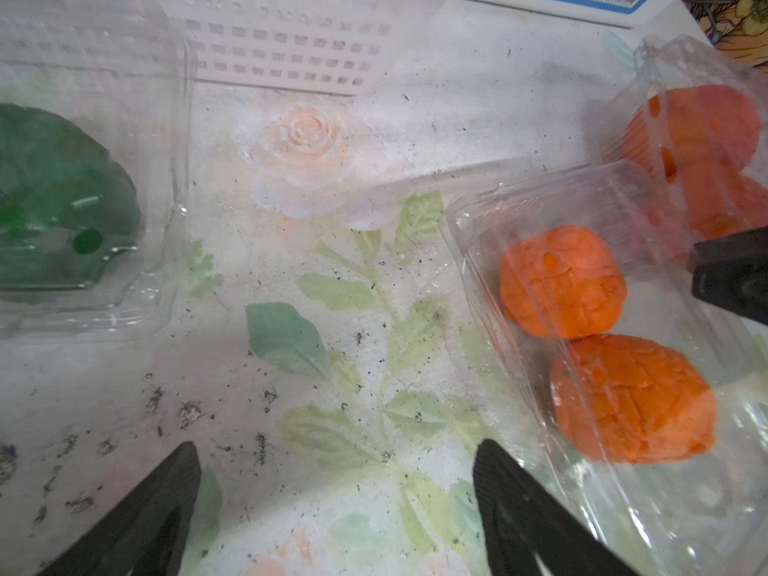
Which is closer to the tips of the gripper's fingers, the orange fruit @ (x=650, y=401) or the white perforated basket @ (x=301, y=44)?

the orange fruit

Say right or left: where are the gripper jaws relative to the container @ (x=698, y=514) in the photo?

left

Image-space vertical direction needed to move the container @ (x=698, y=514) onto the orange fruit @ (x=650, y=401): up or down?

up

